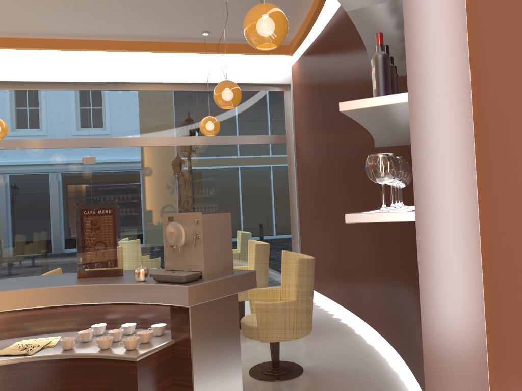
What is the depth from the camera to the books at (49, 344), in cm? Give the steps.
Edge pixels: (23, 340), (61, 336)
Actual span across the line of sight ~ 19.2 cm
Span in the image = sqrt((61 - 23)**2 + (340 - 336)**2) = 38 px
Focal length ~ 450 px
Distance = focal length * actual span / span in the image = 450 * 19.2 / 38 = 227.4 cm
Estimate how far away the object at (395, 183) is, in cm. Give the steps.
Edge pixels: (399, 156), (392, 209)
Actual span across the line of sight ~ 22.4 cm
Span in the image = sqrt((399 - 392)**2 + (209 - 156)**2) = 53 px
Distance = focal length * actual span / span in the image = 450 * 22.4 / 53 = 190.2 cm
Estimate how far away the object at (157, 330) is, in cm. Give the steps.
Edge pixels: (148, 329), (165, 329)
Actual span across the line of sight ~ 8.9 cm
Span in the image = 165 - 148 = 17 px
Distance = focal length * actual span / span in the image = 450 * 8.9 / 17 = 235.6 cm
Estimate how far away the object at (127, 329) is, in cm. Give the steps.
Edge pixels: (121, 327), (135, 327)
Actual span across the line of sight ~ 7.6 cm
Span in the image = 135 - 121 = 14 px
Distance = focal length * actual span / span in the image = 450 * 7.6 / 14 = 244.3 cm
